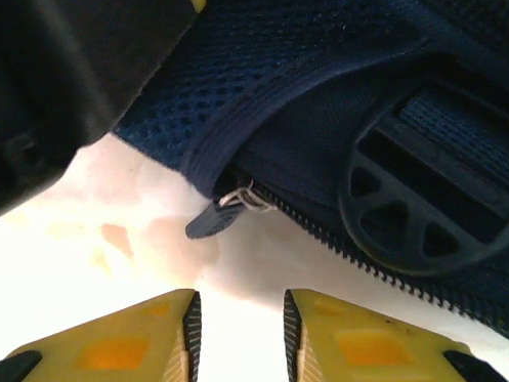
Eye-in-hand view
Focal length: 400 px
Sliding the camera sideways to centre the round dark buckle seen at (x=425, y=204), which way should it move, left or right?
A. right B. left
Answer:
A
If a sheet slid horizontally across the camera's lens and covered the round dark buckle seen at (x=425, y=204) before the zipper seen at (x=343, y=235), which side did it come in from, right or left?
A. right B. left
Answer:
A
For the zipper seen at (x=343, y=235) to come early in a sideways sweep across the picture, which side should the sweep start on, right or left?
A. left B. right
Answer:
B
